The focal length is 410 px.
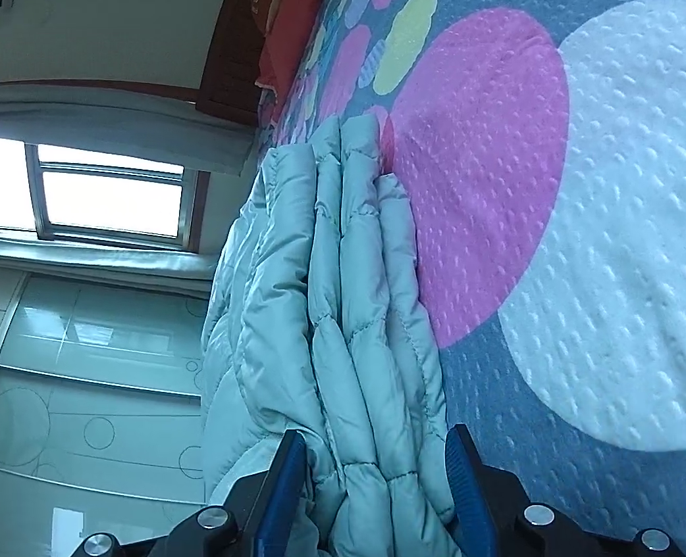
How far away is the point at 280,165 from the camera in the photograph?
205 millimetres

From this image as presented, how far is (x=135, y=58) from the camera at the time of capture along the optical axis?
155.4 centimetres

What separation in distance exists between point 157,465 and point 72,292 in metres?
1.337

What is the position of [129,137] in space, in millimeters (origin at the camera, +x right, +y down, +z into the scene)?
(-976, -675, 1589)

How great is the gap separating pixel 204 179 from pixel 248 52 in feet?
2.618

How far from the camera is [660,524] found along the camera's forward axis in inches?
2.09

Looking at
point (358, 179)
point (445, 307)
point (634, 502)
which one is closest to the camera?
point (634, 502)

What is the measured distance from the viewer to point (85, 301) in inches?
91.93

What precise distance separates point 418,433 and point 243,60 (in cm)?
183.1

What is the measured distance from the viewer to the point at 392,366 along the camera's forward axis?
0.447ft

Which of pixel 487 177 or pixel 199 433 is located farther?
pixel 199 433

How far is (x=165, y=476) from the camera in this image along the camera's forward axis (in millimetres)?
1845

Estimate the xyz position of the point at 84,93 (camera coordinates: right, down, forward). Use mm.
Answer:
(-1281, -963, 1552)

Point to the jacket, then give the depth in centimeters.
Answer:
[345,319], 15.2 centimeters

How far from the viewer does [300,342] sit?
0.144m

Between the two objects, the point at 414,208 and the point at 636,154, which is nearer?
the point at 636,154

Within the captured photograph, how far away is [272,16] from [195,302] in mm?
1967

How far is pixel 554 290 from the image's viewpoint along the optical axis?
0.331 feet

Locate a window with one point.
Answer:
(102,193)
